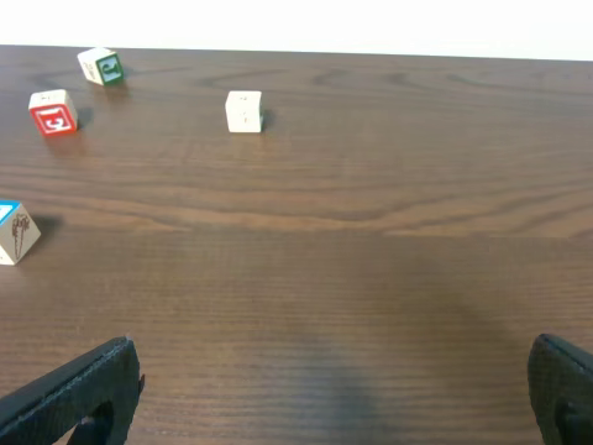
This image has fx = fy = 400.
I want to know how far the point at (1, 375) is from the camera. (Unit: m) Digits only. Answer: 0.223
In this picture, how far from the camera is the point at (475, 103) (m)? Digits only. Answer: 0.436
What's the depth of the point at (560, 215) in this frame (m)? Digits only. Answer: 0.298
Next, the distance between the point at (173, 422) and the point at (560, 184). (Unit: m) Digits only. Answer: 0.339
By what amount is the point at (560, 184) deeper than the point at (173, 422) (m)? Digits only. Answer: 0.125
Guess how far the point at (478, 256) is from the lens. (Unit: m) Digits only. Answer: 0.271
